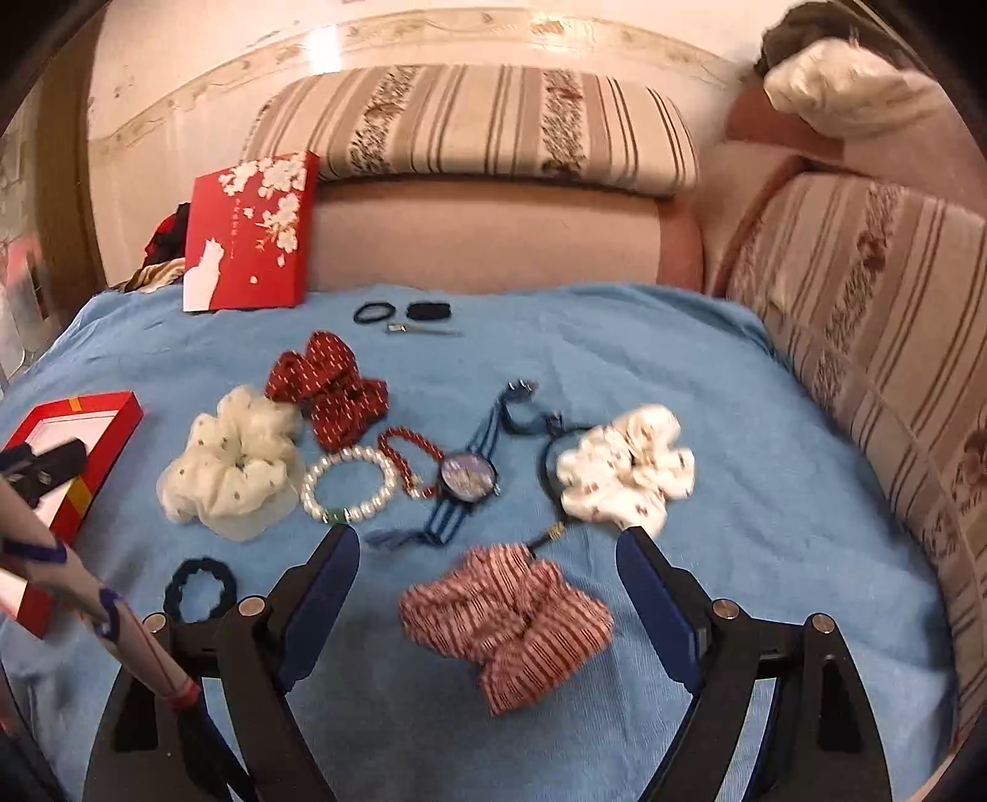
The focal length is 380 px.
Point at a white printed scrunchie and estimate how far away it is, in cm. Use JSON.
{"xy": [623, 478], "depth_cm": 22.4}
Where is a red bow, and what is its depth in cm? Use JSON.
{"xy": [329, 385], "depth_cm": 26.2}
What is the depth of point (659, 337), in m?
0.429
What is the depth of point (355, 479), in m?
0.251
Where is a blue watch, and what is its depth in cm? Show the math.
Pixel: (468, 478)
Edge pixels: (445, 455), (489, 498)
Span in the image = sqrt((489 - 445)^2 + (498 - 455)^2) = 62 px
True span: about 4.3 cm
Distance = focal length * true span / span in the image = 380 * 4.3 / 62 = 26.4 cm
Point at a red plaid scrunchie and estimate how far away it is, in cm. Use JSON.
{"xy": [506, 624], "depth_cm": 15.4}
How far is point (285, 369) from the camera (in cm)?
24.7
